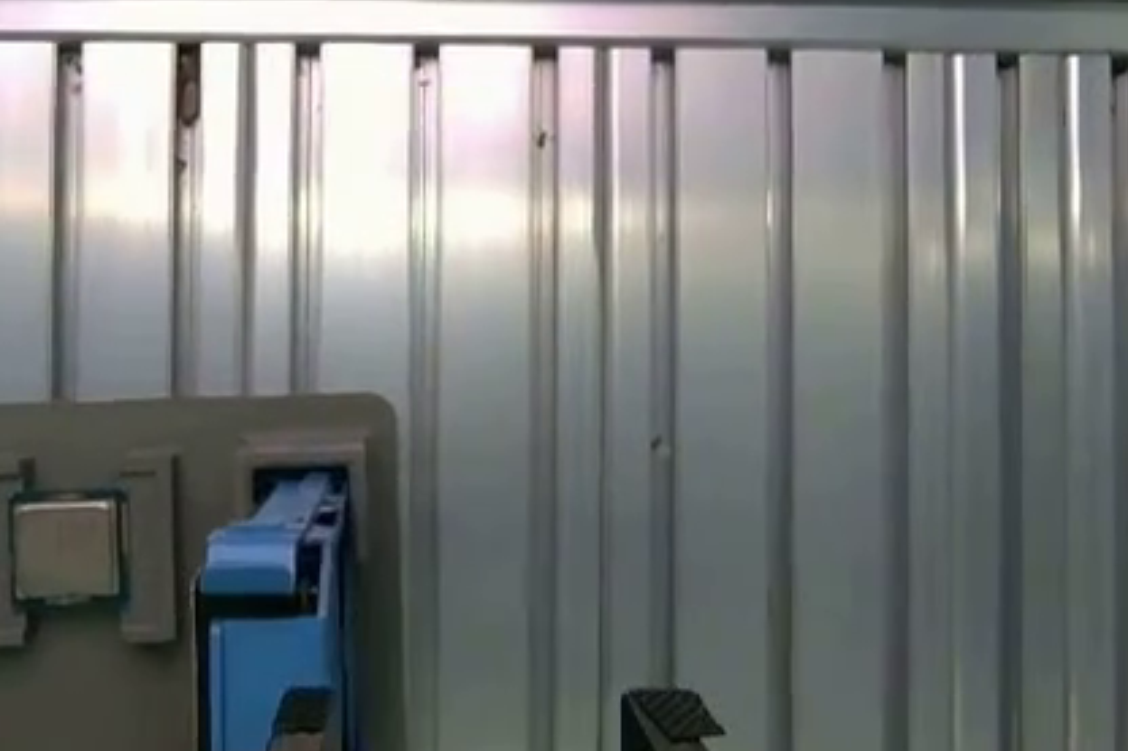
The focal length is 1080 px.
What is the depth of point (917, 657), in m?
0.36
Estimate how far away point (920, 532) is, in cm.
36.1
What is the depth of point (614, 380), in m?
0.36
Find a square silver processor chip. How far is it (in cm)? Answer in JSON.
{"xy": [66, 535], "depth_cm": 33.4}
